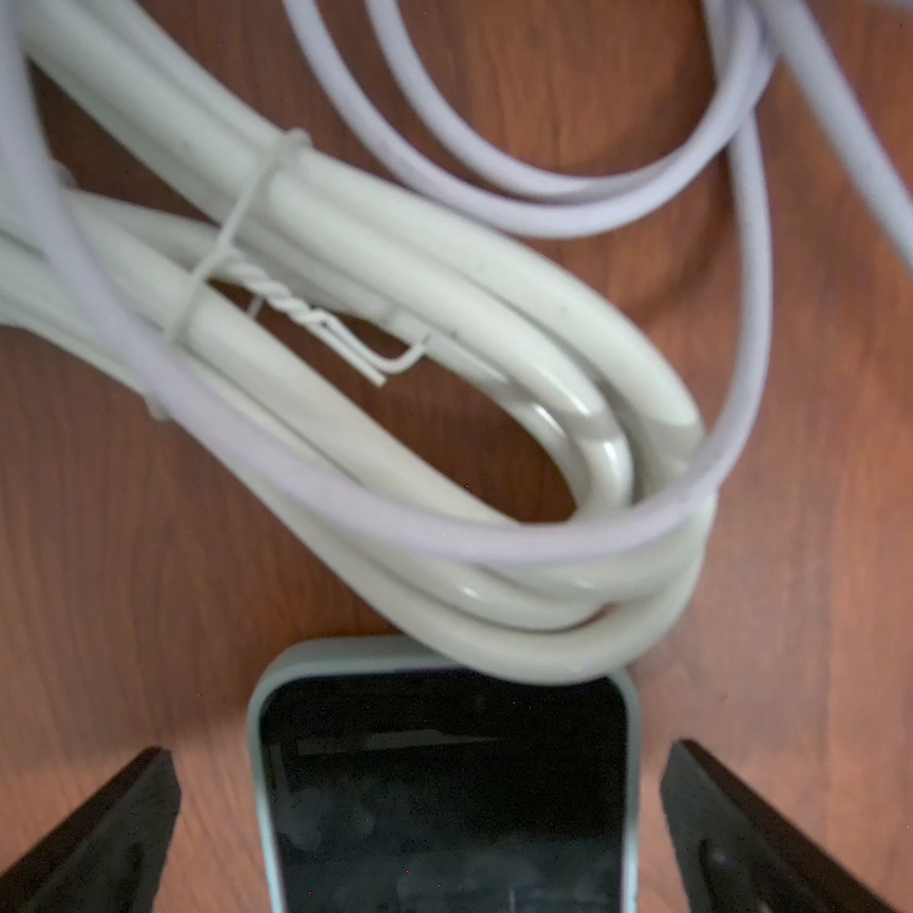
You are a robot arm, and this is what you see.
Is the phone inside 3 centimetres of the manipulator's finger tips?
yes

